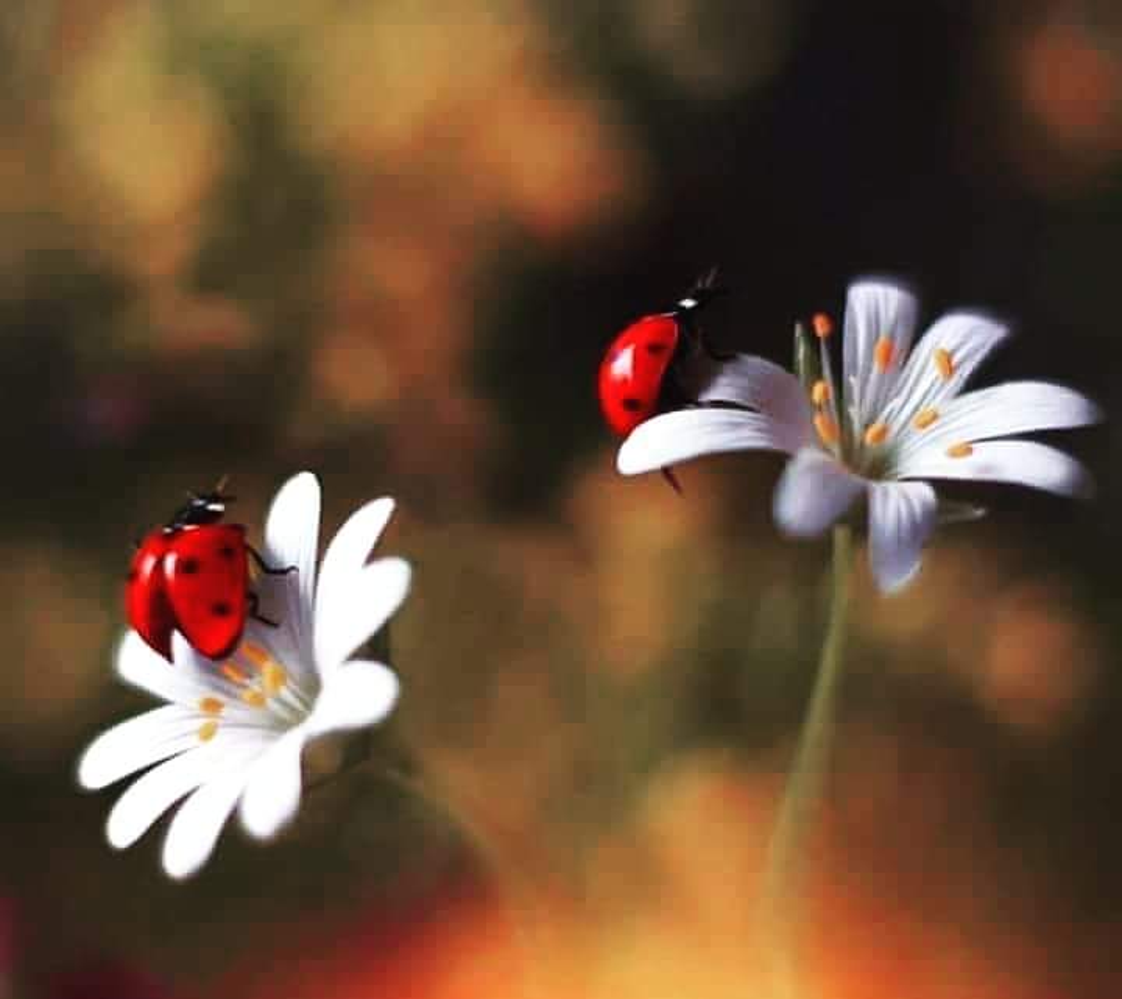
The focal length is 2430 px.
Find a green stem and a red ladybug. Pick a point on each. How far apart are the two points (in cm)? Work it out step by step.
Green stem: pixel (804, 792), depth ≈ 10.3 cm
Red ladybug: pixel (194, 580), depth ≈ 10.6 cm
Difference across the image ≈ 2.8 cm
Depth difference = 10.6 − 10.3 = 0.3 cm
Straight-line distance = √(difference across the image² + depth difference²) = √(2.8² + 0.3²) = 2.8 cm
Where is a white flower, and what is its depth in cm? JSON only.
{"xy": [875, 427], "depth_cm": 10.3}
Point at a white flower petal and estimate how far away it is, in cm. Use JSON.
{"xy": [1004, 415], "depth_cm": 10.3}
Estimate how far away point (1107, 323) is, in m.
0.107
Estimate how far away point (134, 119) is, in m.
0.121
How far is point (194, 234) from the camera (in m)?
0.119
